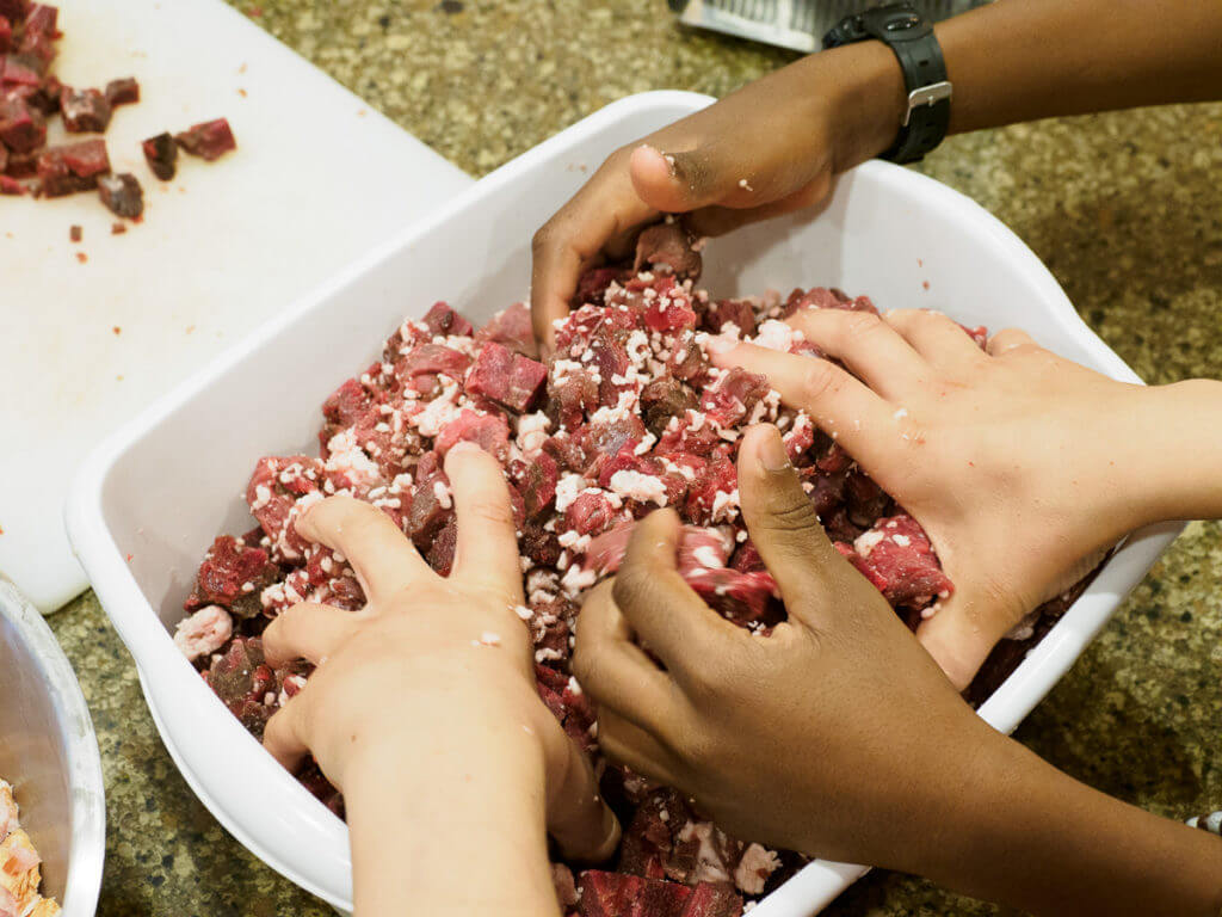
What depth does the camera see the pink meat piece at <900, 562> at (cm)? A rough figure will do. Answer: 52 cm
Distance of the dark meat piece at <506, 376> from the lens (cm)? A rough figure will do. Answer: 57 cm
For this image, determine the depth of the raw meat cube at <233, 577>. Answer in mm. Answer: 558 mm
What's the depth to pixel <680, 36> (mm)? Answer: 784 mm
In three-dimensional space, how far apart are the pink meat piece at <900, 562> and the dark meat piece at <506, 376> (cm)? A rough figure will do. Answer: 15 cm
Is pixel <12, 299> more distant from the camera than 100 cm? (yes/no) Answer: no
